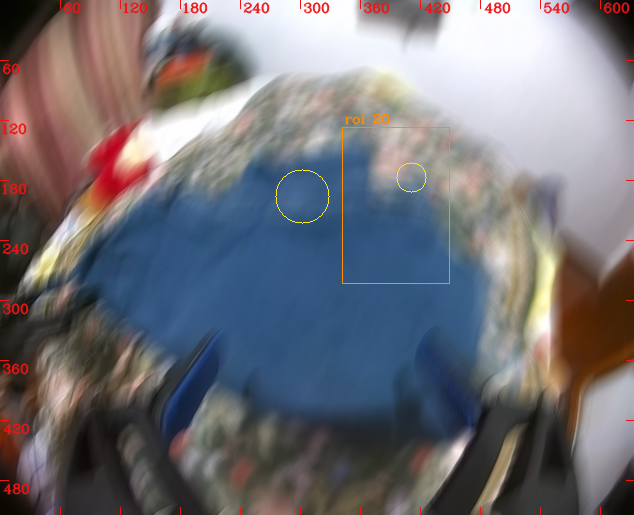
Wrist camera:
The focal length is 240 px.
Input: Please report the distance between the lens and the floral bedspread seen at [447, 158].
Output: About 40 cm.
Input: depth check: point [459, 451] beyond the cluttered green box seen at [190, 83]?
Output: no
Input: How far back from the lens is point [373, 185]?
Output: Its depth is about 23 cm.
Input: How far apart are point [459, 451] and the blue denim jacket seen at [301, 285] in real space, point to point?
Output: Best guess: 22 cm.
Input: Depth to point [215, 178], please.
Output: Roughly 37 cm from the viewpoint.
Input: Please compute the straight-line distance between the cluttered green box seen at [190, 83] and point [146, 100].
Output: About 44 cm apart.
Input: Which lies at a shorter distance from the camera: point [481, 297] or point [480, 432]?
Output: The closer one is point [480, 432].
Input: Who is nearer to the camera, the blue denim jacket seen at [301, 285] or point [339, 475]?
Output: Point [339, 475], I think.
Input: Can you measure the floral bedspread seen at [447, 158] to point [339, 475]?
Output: About 52 cm.
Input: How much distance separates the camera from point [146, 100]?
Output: Roughly 106 cm from the viewpoint.
